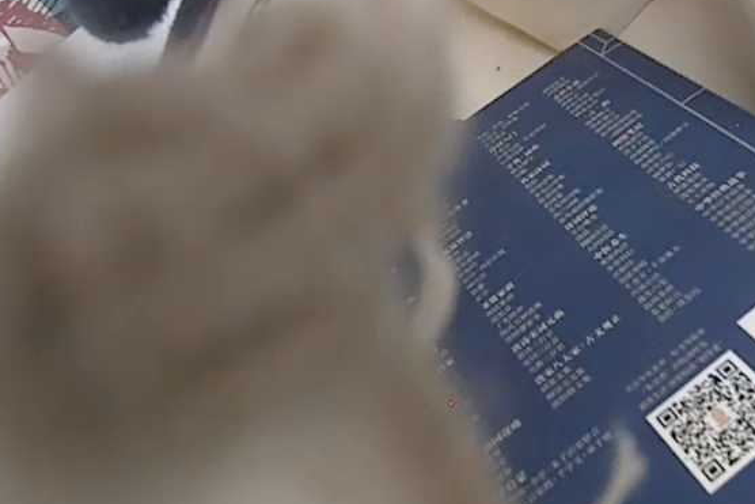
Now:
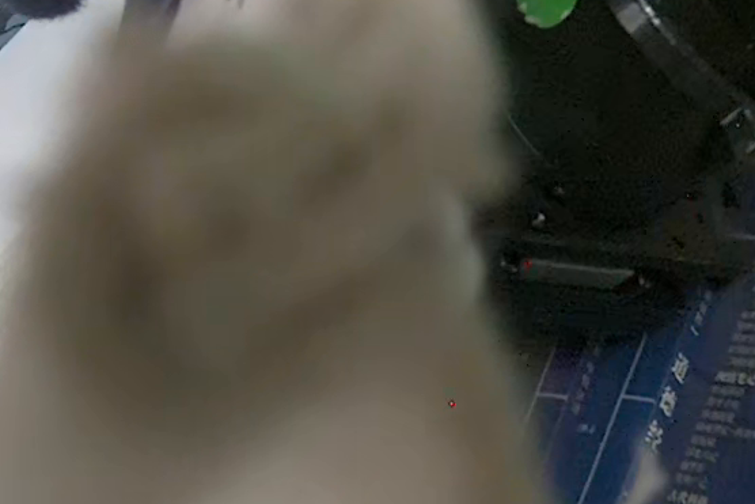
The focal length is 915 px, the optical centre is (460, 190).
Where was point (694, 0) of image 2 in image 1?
moved
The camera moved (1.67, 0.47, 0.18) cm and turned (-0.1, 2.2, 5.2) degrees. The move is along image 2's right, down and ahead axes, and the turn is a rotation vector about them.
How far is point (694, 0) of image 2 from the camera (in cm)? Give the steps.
In image 1: it moved, so can't triangulate
Depth by eye ≈ 14.0 cm
